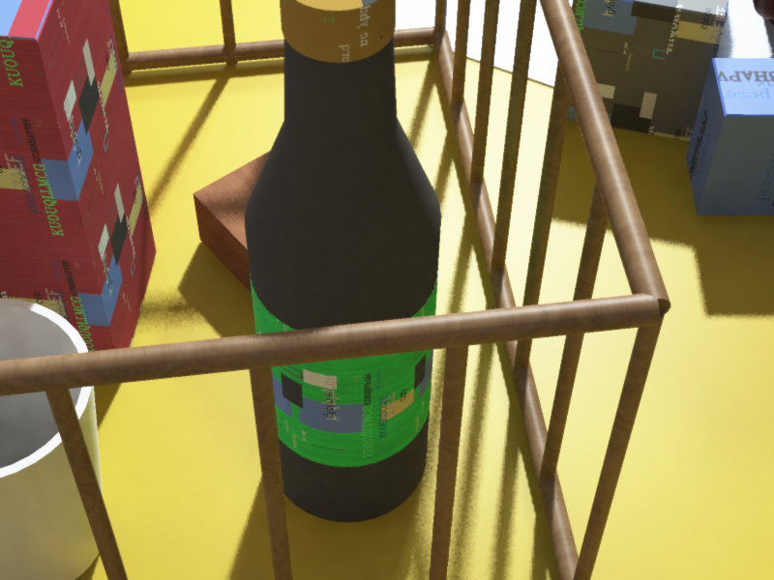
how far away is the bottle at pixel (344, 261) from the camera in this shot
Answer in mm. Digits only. 393
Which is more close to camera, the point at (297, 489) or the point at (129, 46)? point at (297, 489)
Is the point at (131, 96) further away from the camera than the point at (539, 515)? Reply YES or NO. YES
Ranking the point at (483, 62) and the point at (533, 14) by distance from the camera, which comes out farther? point at (483, 62)
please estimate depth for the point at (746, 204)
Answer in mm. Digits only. 596
